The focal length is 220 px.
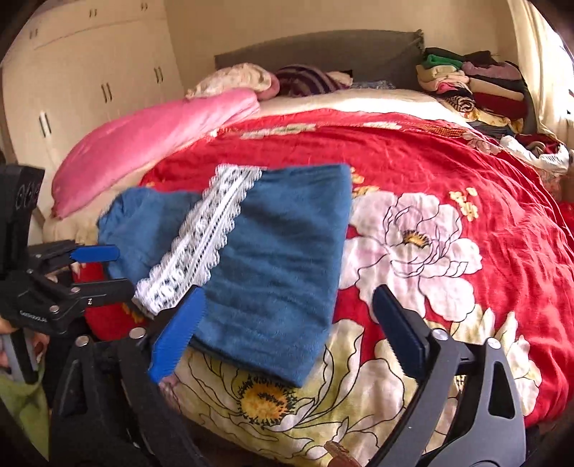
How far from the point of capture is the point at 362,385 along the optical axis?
111mm

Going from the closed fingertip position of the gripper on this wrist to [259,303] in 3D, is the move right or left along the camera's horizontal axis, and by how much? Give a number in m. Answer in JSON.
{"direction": "left", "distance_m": 0.021}

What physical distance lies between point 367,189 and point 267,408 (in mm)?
246

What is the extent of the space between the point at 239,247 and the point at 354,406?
0.16 meters

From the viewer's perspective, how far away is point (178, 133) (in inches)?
28.58

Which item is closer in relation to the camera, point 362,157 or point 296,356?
point 296,356

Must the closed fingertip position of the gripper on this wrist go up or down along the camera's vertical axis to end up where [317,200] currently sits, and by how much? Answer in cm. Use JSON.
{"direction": "up", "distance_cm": 6.6}

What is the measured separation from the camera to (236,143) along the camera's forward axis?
47.4 cm

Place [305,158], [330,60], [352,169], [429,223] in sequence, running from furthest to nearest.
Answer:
[330,60], [305,158], [352,169], [429,223]

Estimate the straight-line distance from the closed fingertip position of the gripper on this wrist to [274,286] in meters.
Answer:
0.04

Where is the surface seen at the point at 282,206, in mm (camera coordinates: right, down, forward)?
(-4, -24, 218)

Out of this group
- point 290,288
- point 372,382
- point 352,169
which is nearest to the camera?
point 372,382

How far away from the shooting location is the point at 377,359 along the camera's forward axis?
11.9cm

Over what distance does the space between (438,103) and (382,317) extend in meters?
1.30

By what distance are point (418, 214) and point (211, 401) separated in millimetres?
254

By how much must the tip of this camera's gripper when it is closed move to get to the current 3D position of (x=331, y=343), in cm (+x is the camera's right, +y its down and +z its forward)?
(3.0, 4.2, 0.7)

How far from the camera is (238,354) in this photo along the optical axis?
0.13 meters

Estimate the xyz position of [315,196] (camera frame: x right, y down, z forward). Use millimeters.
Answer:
(30, -34, 221)

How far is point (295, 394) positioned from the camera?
0.387 feet

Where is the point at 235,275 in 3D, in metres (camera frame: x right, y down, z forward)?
(-0.043, 0.038, 0.181)

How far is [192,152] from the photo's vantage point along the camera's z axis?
18.66 inches

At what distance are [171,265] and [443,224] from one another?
276 mm

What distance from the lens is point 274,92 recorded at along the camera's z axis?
142.0 centimetres

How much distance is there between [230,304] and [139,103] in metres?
2.84

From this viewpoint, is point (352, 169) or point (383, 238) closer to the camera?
point (383, 238)

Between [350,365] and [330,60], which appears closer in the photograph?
[350,365]

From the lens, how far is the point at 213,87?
3.461 ft
